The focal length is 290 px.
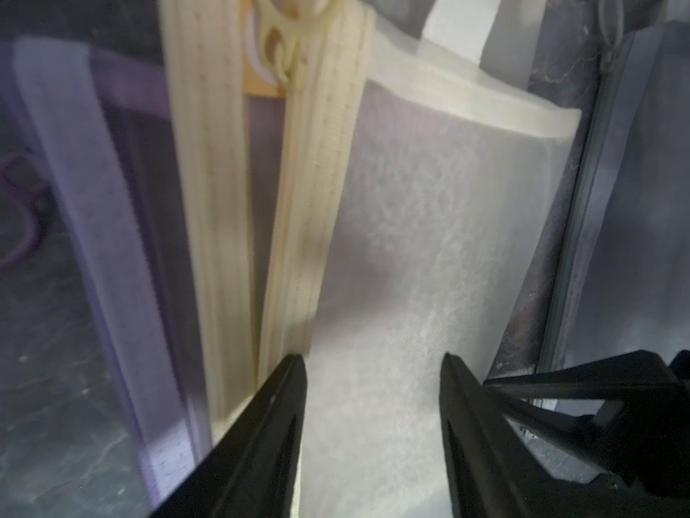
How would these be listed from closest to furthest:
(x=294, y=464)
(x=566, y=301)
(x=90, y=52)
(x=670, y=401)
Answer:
(x=90, y=52), (x=294, y=464), (x=670, y=401), (x=566, y=301)

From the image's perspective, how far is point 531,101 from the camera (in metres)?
0.108

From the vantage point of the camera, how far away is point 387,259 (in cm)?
10.4

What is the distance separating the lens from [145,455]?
97 mm

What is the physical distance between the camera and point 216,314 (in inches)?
3.21

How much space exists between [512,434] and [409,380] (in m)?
0.067

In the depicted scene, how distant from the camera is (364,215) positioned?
94 mm

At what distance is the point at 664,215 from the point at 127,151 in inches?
9.52

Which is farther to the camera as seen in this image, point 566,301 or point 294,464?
point 566,301

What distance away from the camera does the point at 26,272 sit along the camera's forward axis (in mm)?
72

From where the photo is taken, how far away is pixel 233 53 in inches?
2.63

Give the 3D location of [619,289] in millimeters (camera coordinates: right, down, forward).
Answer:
(175, 19, 171)

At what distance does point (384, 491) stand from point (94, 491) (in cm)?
11.3

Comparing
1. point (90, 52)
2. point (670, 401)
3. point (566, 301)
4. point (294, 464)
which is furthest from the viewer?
point (566, 301)

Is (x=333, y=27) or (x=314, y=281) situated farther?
(x=314, y=281)

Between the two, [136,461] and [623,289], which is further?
[623,289]

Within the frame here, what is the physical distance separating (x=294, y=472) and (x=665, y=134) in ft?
0.701

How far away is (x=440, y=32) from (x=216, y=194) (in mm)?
76

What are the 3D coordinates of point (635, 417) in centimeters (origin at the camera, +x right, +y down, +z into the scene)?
(13.6, 6.9, 12.6)

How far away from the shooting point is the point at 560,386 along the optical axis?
13.3 cm

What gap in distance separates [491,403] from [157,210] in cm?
9.6

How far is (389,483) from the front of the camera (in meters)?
0.141

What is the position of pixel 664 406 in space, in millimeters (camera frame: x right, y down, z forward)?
(144, 63, 120)
